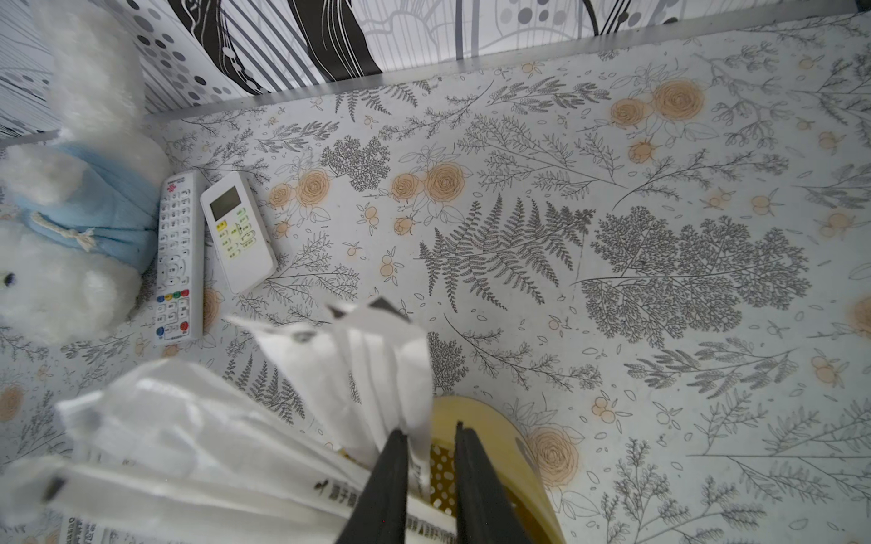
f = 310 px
**Question:** Would the white plush toy need to move right or left in this photo to end up aligned with the gripper?
1: left
2: right
**Answer:** 2

**Question:** Does the long white remote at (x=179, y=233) show up to the right of the hand in the frame?
1: Yes
2: No
**Answer:** 2

**Question:** Would 15 centimeters of travel straight ahead put the fingertips further forward than the long white remote?
1: No
2: Yes
**Answer:** 1

**Question:** Would a 9 centimeters advance of the gripper leave its fingertips short of the spot where they're even with the white plush toy?
1: No
2: Yes
**Answer:** 2

